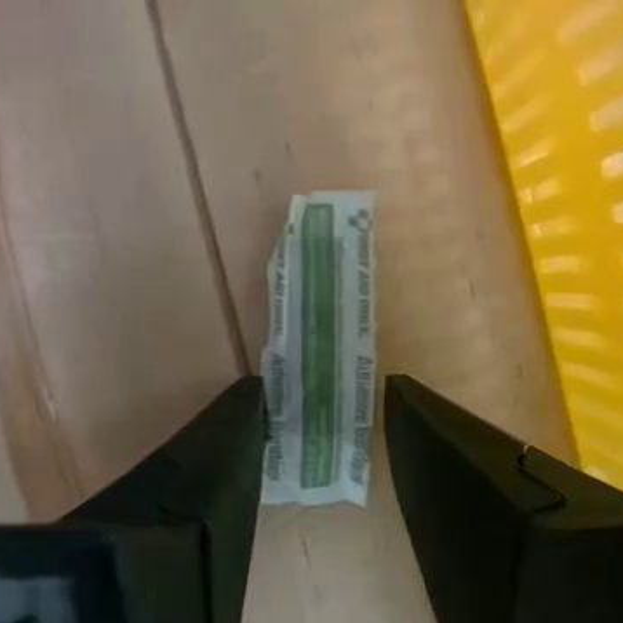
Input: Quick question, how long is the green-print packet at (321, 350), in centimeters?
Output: about 5.6 centimetres
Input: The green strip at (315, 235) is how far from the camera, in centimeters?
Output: about 9.9 centimetres
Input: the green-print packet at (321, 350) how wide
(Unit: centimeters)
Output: about 2.0 centimetres
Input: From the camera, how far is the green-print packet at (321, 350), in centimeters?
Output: about 10.0 centimetres
